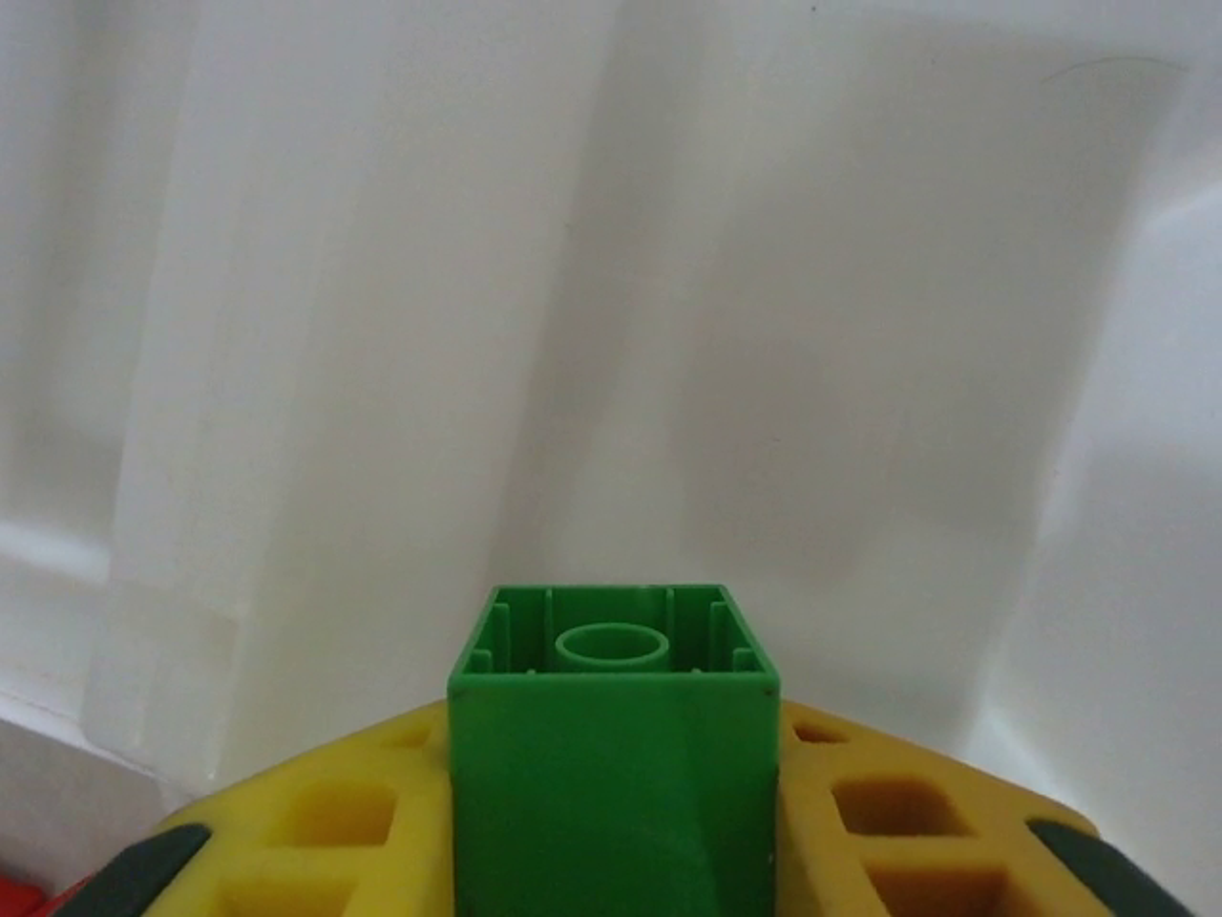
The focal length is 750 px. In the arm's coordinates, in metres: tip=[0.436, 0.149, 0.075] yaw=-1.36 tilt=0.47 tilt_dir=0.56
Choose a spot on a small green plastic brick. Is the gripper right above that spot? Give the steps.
Small green plastic brick: at (613, 765)
Spot straight below the gripper: (614, 744)
Gap right in the image ≈ 0.005 m
Gap up in the image ≈ 0.007 m, after correcting for the viewing angle (in raw pixels, the point is below the landing spot)
Image right, in the arm's axes = (cos(yaw), sin(yaw)) = (cos(-1.36), sin(-1.36)) = (0.209, -0.978)
Image up, in the arm's axes = (-sin(yaw), cos(yaw)) = (0.978, 0.209)
Move = gap right × image right + gap up × image up = 0.005 × (0.209, -0.978) + 0.007 × (0.978, 0.209) = (0.008, -0.003) m
Target = tip + move = (0.436, 0.149) + (0.008, -0.003) = (0.444, 0.146) m
Distance to move = √(0.008² + (-0.003)²) = 0.009 m
Lined up (within 0.02 m)? 0.009 < 0.02, so yes
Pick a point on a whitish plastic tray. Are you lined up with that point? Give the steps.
Whitish plastic tray: at (382, 287)
Spot straight below the gripper: (614, 744)
Gap right in the image ≈ -0.057 m
Gap up in the image ≈ 0.070 m
Image right, in the arm's axes = (cos(yaw), sin(yaw)) = (cos(-1.36), sin(-1.36)) = (0.209, -0.978)
Image up, in the arm's axes = (-sin(yaw), cos(yaw)) = (0.978, 0.209)
Move = gap right × image right + gap up × image up = -0.057 × (0.209, -0.978) + 0.070 × (0.978, 0.209) = (0.057, 0.070) m
Target = tip + move = (0.436, 0.149) + (0.057, 0.070) = (0.493, 0.219) m
Distance to move = √(0.057² + 0.070²) = 0.090 m
Lined up (within 0.02 m)? 0.090 ≥ 0.02, so no
